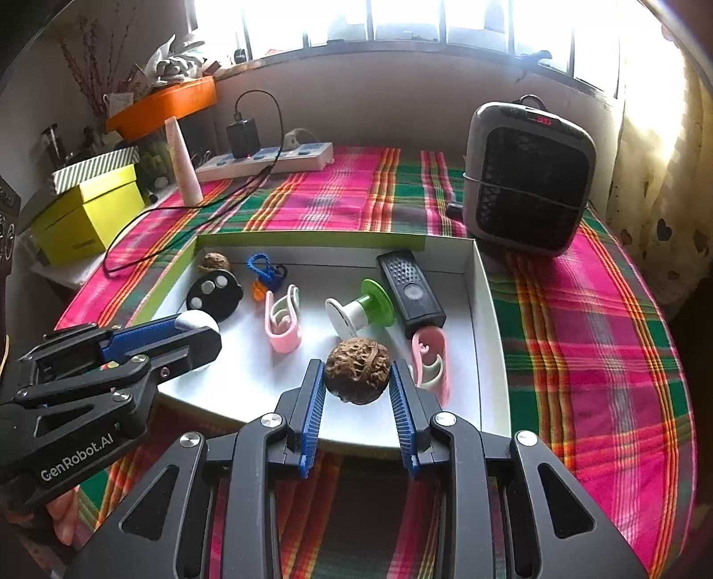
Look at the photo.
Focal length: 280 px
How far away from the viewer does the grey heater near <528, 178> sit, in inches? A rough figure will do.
7 inches
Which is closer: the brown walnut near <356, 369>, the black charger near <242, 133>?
the brown walnut
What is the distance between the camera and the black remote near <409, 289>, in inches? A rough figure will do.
7 inches
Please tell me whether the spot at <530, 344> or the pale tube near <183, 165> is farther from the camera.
the pale tube near <183, 165>
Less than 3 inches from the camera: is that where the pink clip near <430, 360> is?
no
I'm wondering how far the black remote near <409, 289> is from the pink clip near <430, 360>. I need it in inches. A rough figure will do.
2 inches
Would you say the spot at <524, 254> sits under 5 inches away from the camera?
no
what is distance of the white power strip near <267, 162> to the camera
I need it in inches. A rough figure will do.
15 inches
